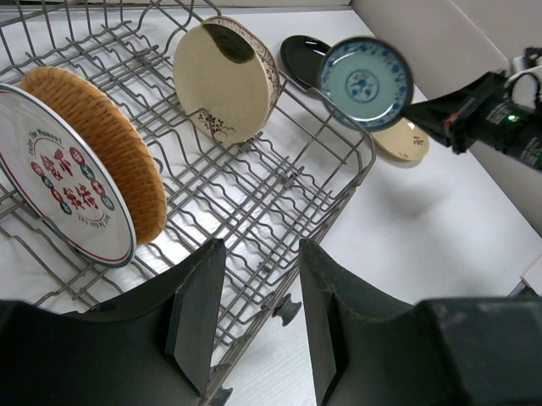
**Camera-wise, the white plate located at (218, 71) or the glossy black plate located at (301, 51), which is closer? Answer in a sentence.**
Comparing how far the white plate located at (218, 71) and the glossy black plate located at (301, 51) are from the camera, the nearer is the white plate.

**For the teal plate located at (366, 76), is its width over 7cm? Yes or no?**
Yes.

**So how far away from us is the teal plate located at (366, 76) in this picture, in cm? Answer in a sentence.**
The teal plate located at (366, 76) lies at roughly 49.8cm from the camera.

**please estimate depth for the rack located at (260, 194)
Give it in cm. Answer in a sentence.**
The rack located at (260, 194) is at a depth of 46.5cm.

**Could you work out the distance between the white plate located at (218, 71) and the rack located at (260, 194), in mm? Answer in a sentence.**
The segment joining the white plate located at (218, 71) and the rack located at (260, 194) has a length of 169mm.

